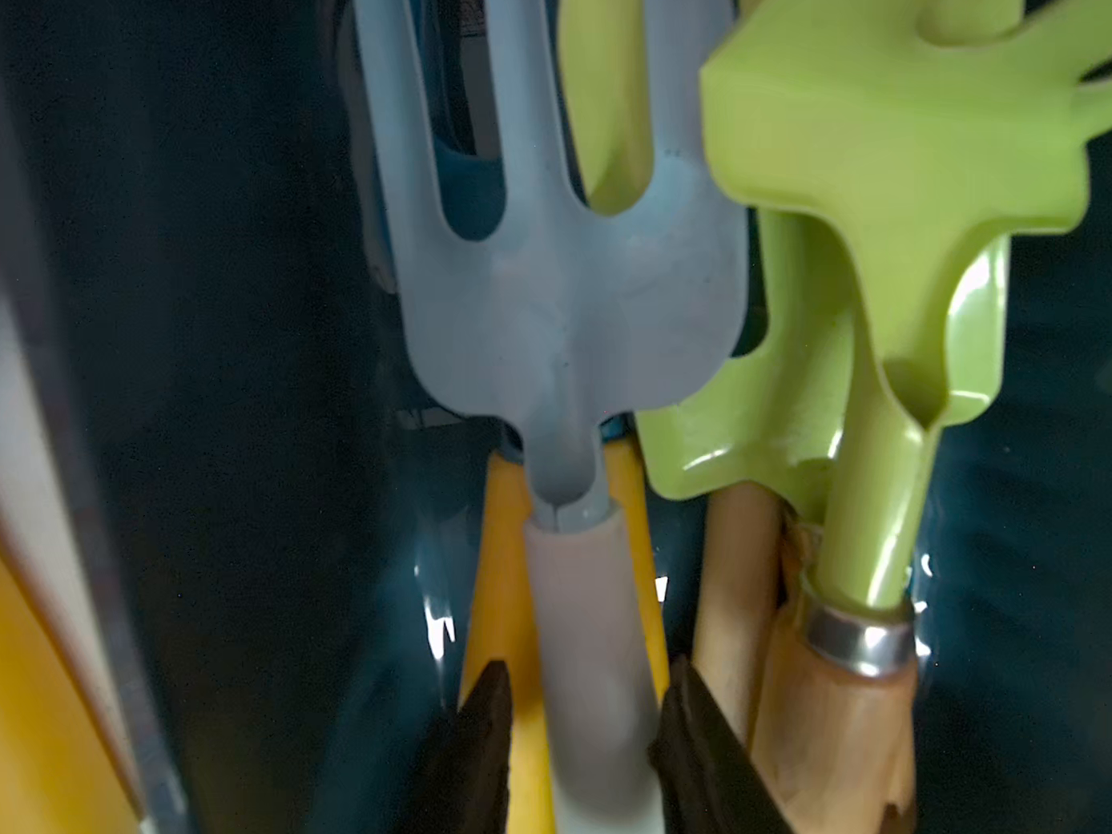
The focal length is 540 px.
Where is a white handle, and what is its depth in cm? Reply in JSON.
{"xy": [599, 693], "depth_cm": 8.4}
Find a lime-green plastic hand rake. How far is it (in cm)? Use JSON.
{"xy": [882, 126], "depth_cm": 7.7}
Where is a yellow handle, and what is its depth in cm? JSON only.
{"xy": [17, 750], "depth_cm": 12.2}
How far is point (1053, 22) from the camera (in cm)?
6.4
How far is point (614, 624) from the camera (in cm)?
8.5
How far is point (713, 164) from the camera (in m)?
0.077
